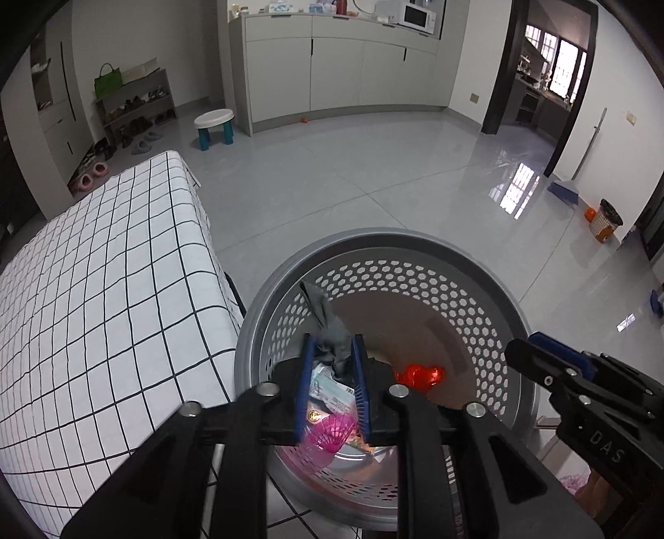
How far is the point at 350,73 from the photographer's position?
135.8 centimetres

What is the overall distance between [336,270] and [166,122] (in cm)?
278.3

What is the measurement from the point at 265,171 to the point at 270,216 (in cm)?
35.6

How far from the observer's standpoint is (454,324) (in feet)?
0.93

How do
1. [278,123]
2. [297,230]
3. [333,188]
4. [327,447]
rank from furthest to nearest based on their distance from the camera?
[278,123], [333,188], [297,230], [327,447]

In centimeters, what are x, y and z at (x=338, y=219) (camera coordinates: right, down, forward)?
(2.5, -22.1, 95.1)

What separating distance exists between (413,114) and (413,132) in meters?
0.55

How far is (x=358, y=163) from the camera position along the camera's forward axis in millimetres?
1216

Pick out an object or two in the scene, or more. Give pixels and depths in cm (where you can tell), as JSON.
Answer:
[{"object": "crumpled red plastic wrapper", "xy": [421, 375], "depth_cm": 30.9}, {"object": "honeycomb-perforated wall", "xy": [415, 286], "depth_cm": 29.2}, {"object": "black grid", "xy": [103, 290]}, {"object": "printed paper packet", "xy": [327, 388], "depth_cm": 36.4}, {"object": "crumpled grey scrap", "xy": [327, 324]}]

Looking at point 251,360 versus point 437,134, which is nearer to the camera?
point 251,360

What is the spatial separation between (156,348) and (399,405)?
0.21 metres

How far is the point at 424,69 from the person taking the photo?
156.2 cm

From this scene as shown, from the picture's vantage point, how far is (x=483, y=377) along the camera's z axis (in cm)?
23.5

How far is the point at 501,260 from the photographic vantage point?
0.88m

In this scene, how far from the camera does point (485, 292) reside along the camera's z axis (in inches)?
9.15

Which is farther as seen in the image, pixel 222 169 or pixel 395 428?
pixel 222 169

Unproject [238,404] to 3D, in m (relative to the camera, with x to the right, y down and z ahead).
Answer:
(-0.030, 0.040, 0.069)

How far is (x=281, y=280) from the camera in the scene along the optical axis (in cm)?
20.0
